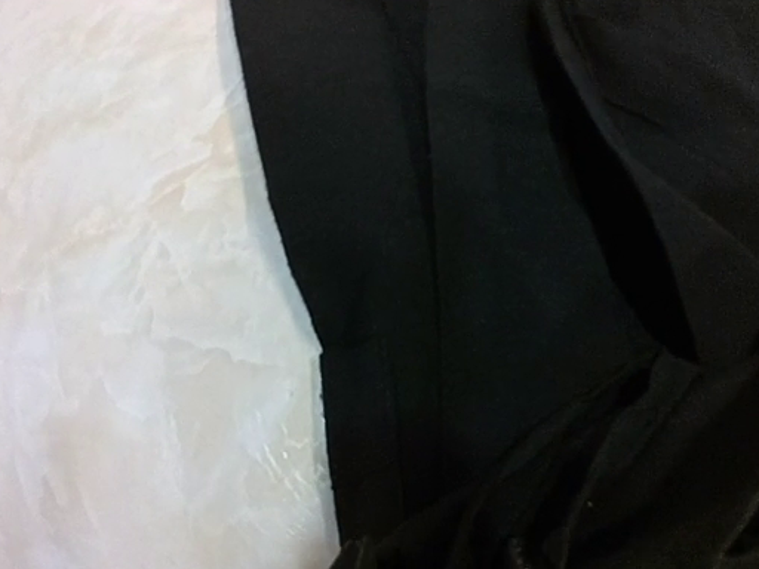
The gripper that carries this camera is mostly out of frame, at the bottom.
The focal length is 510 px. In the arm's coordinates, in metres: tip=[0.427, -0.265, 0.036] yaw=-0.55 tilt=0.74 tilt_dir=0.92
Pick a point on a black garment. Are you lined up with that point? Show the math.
Black garment: at (599, 249)
Where the gripper would land if it went straight down: (431, 546)
Offset right in the picture ≈ 0.049 m
Offset up in the picture ≈ 0.079 m
Picture right, in the arm's axes = (cos(yaw), sin(yaw)) = (cos(-0.55), sin(-0.55)) = (0.853, -0.523)
Picture up, in the arm's axes = (-sin(yaw), cos(yaw)) = (0.523, 0.853)
Move = offset right × picture right + offset up × picture up = 0.049 × (0.853, -0.523) + 0.079 × (0.523, 0.853) = (0.083, 0.042) m
Goal = tip + move = (0.427, -0.265) + (0.083, 0.042) = (0.510, -0.223) m
Distance to move = √(0.083² + 0.042²) = 0.093 m
Lined up (within 0.02 m)? 0.093 ≥ 0.02, so no
